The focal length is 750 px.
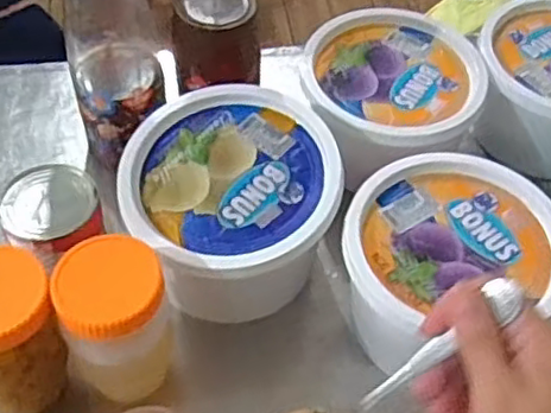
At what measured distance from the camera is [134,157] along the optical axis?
615 millimetres

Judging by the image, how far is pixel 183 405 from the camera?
59.6 cm

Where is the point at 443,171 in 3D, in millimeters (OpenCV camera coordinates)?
(138, -29, 610)

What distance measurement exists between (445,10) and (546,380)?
126.3 cm

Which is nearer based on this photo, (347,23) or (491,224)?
(491,224)

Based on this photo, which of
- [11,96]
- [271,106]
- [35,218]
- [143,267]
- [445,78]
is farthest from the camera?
[11,96]

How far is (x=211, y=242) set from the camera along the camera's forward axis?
573mm

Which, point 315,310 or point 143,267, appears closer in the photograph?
point 143,267

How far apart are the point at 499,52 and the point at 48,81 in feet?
1.60

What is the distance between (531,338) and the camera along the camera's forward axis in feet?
1.18

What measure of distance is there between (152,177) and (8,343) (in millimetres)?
167

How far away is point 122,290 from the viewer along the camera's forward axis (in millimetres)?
513

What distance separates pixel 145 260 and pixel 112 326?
53 millimetres

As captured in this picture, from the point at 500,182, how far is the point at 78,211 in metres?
0.34

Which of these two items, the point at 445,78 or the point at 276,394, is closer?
the point at 276,394

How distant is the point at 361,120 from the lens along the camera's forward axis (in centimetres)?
65.7

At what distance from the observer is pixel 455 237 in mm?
578

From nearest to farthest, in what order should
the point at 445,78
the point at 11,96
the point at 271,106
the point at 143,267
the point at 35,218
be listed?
the point at 143,267
the point at 35,218
the point at 271,106
the point at 445,78
the point at 11,96

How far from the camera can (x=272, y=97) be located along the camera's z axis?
2.104 ft

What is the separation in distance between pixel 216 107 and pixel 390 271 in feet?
0.69

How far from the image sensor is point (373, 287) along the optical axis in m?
0.54

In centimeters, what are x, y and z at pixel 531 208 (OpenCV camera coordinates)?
(20.6, 0.2, 59.5)

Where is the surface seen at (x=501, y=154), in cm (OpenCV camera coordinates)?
(23.4, -5.3, 76.4)
